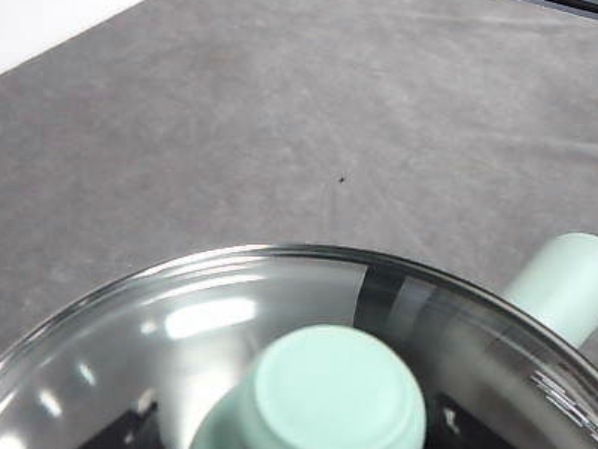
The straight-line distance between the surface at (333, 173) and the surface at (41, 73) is 10.1 inches.
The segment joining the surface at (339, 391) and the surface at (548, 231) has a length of 14.2 inches.
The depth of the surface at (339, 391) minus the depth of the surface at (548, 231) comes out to -12.8 inches.
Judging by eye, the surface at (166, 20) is 24.9 inches from the camera.
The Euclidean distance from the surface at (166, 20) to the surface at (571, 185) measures 15.1 inches.
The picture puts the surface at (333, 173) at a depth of 18.4 inches.
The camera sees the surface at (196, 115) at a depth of 20.2 inches.
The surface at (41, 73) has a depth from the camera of 21.5 inches.
